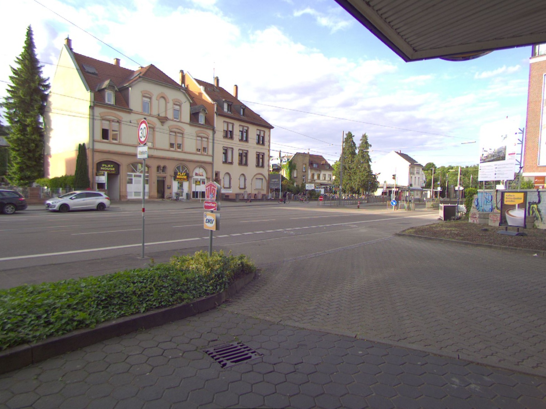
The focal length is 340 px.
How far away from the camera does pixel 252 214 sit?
857 inches

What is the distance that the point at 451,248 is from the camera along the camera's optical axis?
32.8 feet

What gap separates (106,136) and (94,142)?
18.7 ft

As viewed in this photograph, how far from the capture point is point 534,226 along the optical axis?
16001 millimetres

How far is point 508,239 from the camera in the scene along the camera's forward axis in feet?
34.4

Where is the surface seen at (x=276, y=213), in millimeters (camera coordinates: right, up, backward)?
(218, -611, -23169)

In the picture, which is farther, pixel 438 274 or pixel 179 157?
pixel 179 157

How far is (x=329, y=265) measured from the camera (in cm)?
788

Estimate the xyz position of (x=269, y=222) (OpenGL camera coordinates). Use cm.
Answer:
(-20, -90, -1803)

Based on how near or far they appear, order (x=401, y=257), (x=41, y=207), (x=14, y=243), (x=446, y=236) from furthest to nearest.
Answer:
(x=41, y=207) > (x=446, y=236) > (x=14, y=243) > (x=401, y=257)

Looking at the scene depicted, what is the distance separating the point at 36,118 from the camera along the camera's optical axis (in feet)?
123

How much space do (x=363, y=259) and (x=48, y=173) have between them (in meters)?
41.1

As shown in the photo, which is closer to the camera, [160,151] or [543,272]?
[543,272]

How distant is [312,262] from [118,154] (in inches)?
1239

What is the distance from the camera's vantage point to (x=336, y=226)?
56.9 feet

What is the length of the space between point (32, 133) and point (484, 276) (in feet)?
149

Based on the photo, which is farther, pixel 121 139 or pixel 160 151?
pixel 160 151

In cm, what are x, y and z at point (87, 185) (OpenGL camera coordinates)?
(-1698, 168, -2990)

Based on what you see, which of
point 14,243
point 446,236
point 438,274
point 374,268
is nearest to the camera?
point 438,274

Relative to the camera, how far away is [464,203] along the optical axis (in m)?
23.4

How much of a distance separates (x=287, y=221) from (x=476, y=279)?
1252cm

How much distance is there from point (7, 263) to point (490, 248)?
40.8 feet

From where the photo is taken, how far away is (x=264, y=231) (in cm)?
1448
